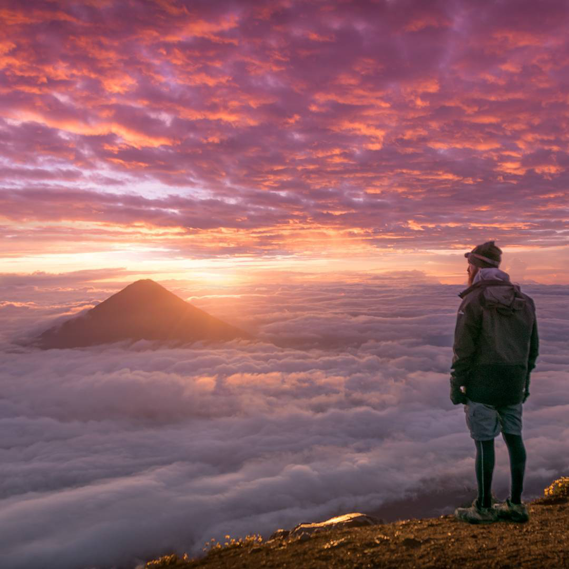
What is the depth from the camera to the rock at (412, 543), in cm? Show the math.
Edge pixels: (401, 542), (421, 543)
Physical size parallel to the image plane: about 23.5 cm
Apparent size = sqrt((421 - 401)^2 + (543 - 542)^2) = 20 px
Focal length: about 390 px
Distance from the camera = focal length * physical size / apparent size = 390 * 23.5 / 20 = 458.2 cm
